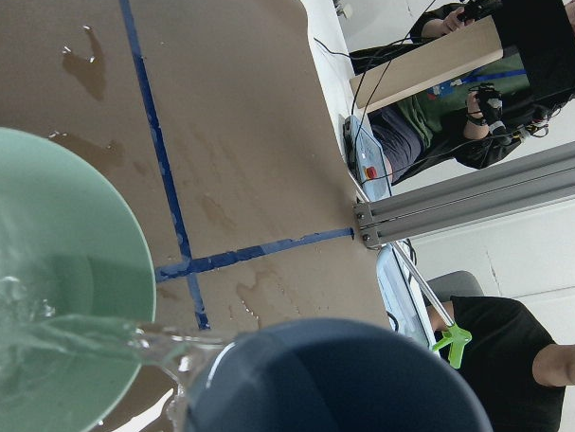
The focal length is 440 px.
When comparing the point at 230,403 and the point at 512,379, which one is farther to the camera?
the point at 512,379

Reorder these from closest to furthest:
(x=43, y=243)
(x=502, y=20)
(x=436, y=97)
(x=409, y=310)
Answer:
1. (x=43, y=243)
2. (x=409, y=310)
3. (x=502, y=20)
4. (x=436, y=97)

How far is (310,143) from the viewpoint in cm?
56.4

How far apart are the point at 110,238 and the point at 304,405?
0.408 feet

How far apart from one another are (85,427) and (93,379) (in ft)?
0.084

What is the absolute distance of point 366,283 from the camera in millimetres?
601

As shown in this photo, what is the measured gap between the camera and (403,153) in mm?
1473

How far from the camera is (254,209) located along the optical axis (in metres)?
0.396

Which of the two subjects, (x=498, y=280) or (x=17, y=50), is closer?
(x=17, y=50)

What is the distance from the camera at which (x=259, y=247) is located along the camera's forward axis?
1.262 ft

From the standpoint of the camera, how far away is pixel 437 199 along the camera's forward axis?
1.907 feet

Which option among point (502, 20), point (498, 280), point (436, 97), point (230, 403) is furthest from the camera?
point (498, 280)

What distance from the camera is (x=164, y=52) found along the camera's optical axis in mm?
342

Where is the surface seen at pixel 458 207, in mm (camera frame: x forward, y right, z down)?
(569, 222, -12)

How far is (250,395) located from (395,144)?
141.6 cm

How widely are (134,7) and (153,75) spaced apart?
54mm

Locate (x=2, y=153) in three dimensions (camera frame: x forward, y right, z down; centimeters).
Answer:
(17.3, -11.4, -2.5)

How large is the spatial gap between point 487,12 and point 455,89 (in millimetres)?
363

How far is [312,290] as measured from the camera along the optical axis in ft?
1.485

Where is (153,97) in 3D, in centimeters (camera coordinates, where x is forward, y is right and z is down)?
(31.7, -9.7, -8.6)

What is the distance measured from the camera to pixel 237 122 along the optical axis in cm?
41.3

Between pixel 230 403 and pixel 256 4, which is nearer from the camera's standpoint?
pixel 230 403

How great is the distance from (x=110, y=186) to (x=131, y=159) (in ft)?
0.260
